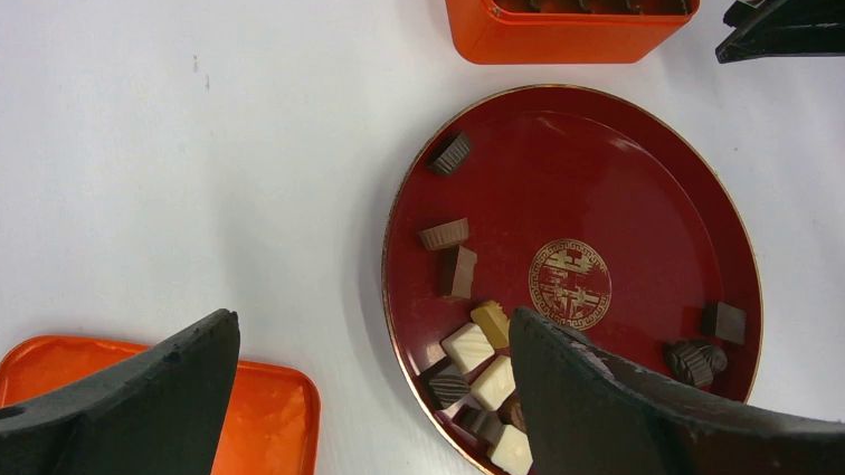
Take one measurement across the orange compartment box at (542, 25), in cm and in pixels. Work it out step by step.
Actual size: about 18.0 cm
Opposite edges: (451, 25), (683, 25)
Size in pixels = 683 - 451 = 232 px
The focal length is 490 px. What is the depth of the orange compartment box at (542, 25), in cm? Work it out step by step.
Distance from the camera = focal length * actual size / size in pixels = 490 * 18.0 / 232 = 38.0 cm
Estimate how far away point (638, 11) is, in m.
0.373
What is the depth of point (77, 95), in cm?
31.4
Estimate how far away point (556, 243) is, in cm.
36.5
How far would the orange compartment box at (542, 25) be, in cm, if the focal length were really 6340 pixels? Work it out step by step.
Distance from the camera = focal length * actual size / size in pixels = 6340 * 18.0 / 232 = 491.9 cm
